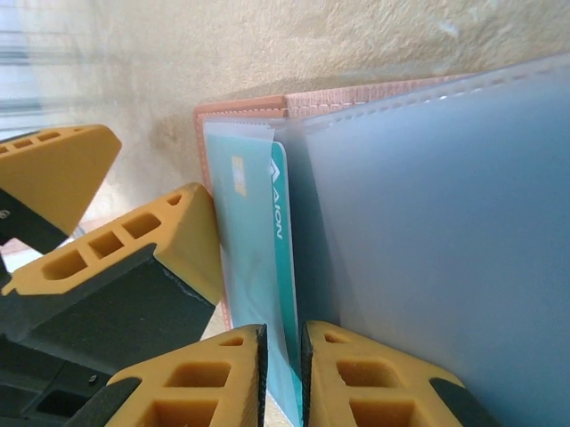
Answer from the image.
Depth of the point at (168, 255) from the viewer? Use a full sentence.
In camera coordinates, the point at (168, 255) has a depth of 0.100 m.
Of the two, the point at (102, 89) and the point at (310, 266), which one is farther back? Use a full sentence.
Comparing the point at (310, 266) and the point at (102, 89), the more distant object is the point at (102, 89).
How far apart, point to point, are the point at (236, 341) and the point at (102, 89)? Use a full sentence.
The real-world distance between the point at (236, 341) and the point at (102, 89) is approximately 0.213 m.
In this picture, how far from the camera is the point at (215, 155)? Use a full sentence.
Relative to the camera, the point at (215, 155) sits at a depth of 0.115 m.
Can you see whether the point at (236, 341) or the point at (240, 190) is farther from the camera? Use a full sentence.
Between the point at (236, 341) and the point at (240, 190), the object deeper in the scene is the point at (240, 190).
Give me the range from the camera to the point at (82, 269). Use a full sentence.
The range from the camera to the point at (82, 269) is 0.100 m.
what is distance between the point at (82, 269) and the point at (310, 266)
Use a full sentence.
Going straight from the point at (82, 269) to the point at (310, 266) covers 0.065 m.
